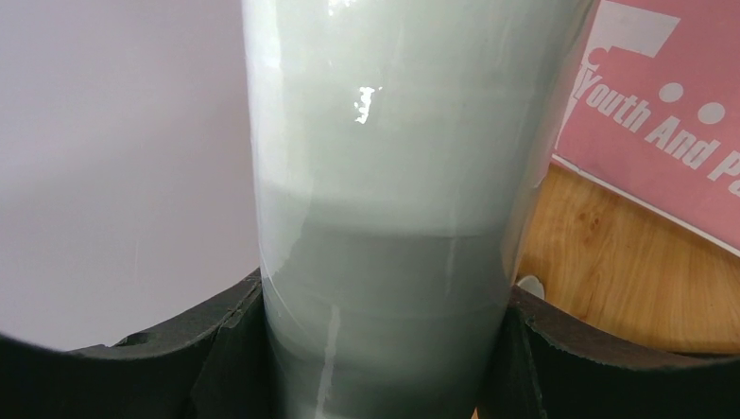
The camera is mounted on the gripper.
In terms of distance from the camera, does the point at (5, 177) exceed the point at (560, 94)?
A. No B. Yes

B

Between the point at (560, 94) and the point at (5, 177), how far is it?
A. 8.9 cm B. 60.0 cm C. 16.9 cm D. 31.8 cm

B

how far away is the point at (265, 287) from the point at (215, 366)

2.2 cm

